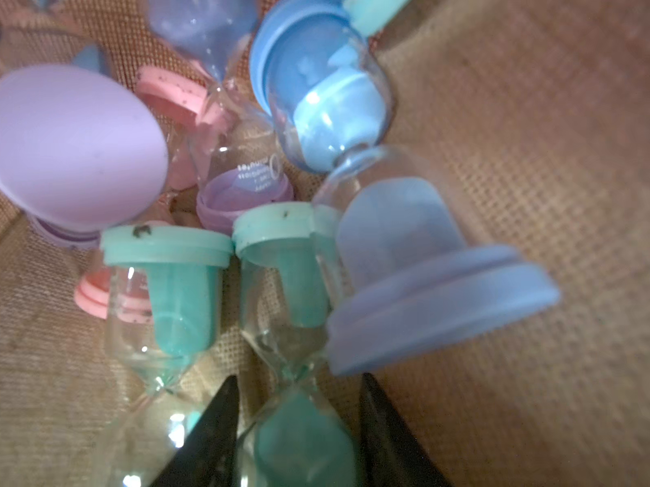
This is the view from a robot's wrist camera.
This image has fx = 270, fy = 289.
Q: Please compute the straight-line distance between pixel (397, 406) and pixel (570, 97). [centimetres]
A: 8.7 centimetres
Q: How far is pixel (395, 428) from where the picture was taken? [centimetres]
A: 7.4 centimetres
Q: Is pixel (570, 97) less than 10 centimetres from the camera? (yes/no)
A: yes
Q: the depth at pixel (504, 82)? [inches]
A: 2.8 inches
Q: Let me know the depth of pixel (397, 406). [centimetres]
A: 9.1 centimetres
